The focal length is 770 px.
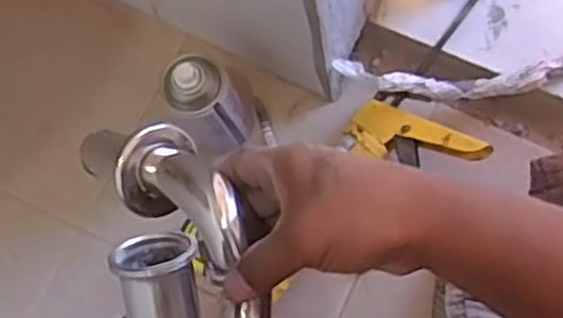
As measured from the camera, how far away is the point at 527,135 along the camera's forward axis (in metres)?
0.85

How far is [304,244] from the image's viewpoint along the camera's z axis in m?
0.40

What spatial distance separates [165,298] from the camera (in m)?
0.36

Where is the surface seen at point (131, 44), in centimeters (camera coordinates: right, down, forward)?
(-17.6, -13.6, 92.2)

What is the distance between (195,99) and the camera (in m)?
0.73

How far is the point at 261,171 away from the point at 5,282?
1.757ft

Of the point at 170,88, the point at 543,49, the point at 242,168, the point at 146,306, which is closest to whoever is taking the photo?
the point at 146,306

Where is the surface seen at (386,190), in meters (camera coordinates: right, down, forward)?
(0.053, 0.016, 0.385)

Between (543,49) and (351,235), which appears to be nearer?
(351,235)

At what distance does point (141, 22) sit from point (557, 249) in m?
0.67

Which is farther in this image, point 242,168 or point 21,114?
point 21,114

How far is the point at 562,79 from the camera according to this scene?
0.82 m

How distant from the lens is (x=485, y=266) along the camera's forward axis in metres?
0.38

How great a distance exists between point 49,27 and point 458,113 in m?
0.48

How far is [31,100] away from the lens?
900 millimetres

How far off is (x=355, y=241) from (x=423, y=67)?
20.37 inches

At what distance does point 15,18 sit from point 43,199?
0.683ft

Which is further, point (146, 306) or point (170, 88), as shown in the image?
point (170, 88)

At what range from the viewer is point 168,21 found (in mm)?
895

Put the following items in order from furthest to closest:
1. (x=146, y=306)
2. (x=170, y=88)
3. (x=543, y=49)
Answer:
(x=543, y=49), (x=170, y=88), (x=146, y=306)

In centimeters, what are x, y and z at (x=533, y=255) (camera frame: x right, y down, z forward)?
(12.3, 4.7, 36.5)

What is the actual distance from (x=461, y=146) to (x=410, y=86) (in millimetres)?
83

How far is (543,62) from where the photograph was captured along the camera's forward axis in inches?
31.89
